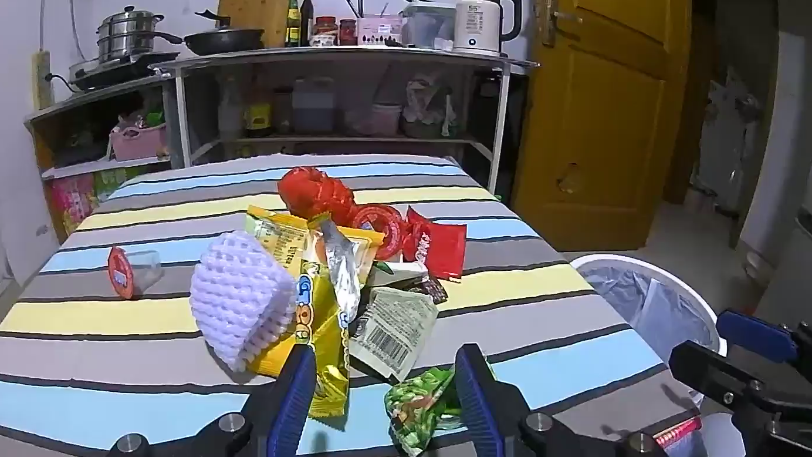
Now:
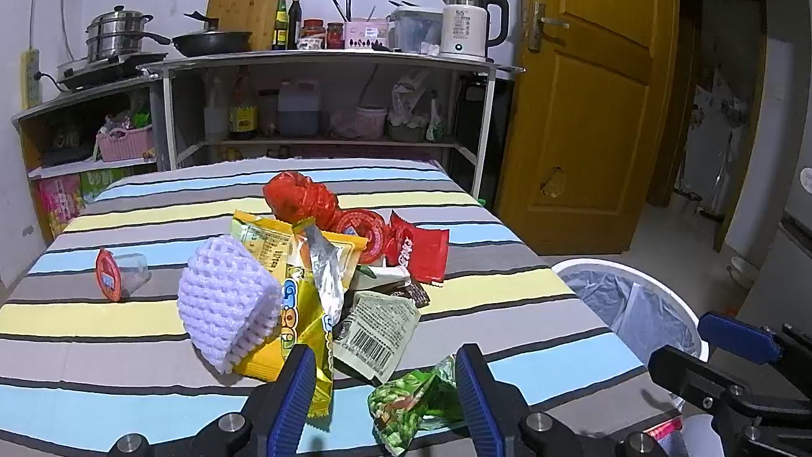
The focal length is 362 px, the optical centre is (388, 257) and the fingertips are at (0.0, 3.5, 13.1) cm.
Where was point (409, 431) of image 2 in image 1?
[427, 431]
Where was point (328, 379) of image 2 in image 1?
[344, 377]
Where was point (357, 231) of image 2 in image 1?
[374, 226]
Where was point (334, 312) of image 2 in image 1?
[350, 309]
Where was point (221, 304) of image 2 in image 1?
[234, 300]
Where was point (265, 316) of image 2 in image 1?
[279, 313]
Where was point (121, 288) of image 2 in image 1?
[134, 286]
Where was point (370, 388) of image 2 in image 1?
[387, 386]
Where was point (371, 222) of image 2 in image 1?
[387, 218]
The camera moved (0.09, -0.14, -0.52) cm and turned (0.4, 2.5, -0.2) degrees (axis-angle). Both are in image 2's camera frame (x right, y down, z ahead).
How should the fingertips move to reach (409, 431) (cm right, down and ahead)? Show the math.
Same point in image 1: (427, 431)
Lens distortion: small
With the camera's turn undone = (427, 431) rotated by (-0.4, -2.5, 0.2) degrees = (411, 434)
Parallax in y = 434 - 431 = 3 px, too small to triangulate
Depth by eye ≈ 16.1 cm
Right of the camera ≈ 1.0 cm
Down from the camera ≈ 8.4 cm
Offset = (right, down, depth) - fingertips = (1.0, 8.4, 16.1) - (0.0, 3.5, 13.1) = (1.0, 4.9, 3.0) cm
Would the fingertips close on that exact spot? no
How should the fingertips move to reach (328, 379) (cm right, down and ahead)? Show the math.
Same point in image 1: (344, 377)
Lens distortion: small
With the camera's turn undone = (344, 377) rotated by (-0.4, -2.5, 0.2) degrees = (327, 380)
Parallax in x = 327 - 328 = -1 px, too small to triangulate
Depth by eye ≈ 18.4 cm
Right of the camera ≈ -3.2 cm
Down from the camera ≈ 6.5 cm
Offset = (right, down, depth) - fingertips = (-3.2, 6.5, 18.4) - (0.0, 3.5, 13.1) = (-3.2, 3.0, 5.3) cm
Would the fingertips close on that exact spot? no
